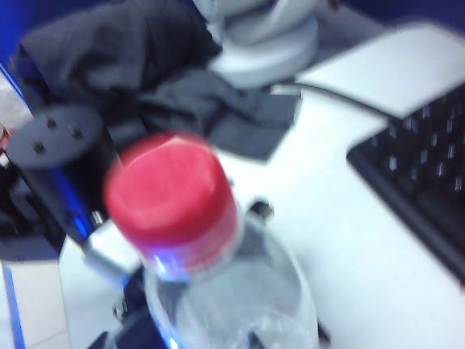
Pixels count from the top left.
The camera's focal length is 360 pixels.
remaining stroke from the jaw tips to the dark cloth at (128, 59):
39.7 cm
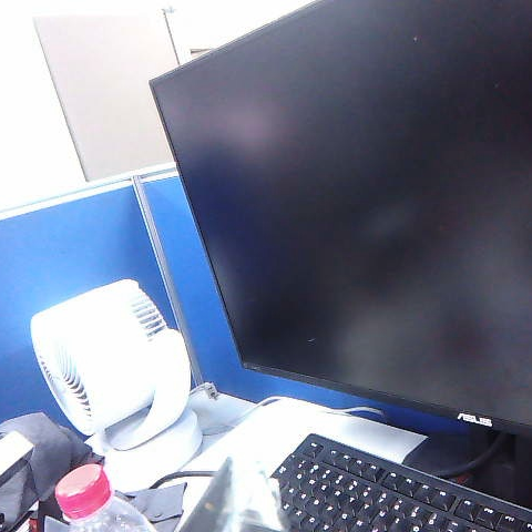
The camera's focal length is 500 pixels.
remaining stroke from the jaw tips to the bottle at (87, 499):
11.2 cm
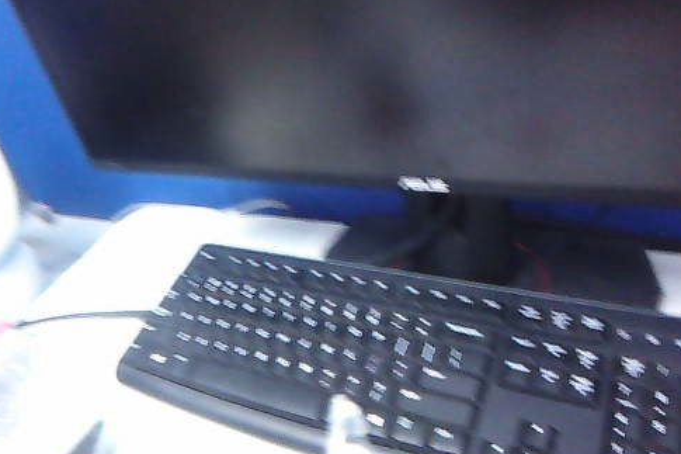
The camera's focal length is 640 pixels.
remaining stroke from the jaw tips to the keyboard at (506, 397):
21.0 cm
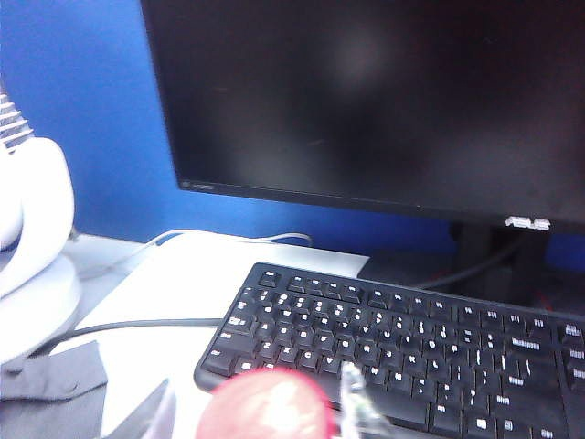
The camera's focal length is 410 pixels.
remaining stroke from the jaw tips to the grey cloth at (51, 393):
15.0 cm
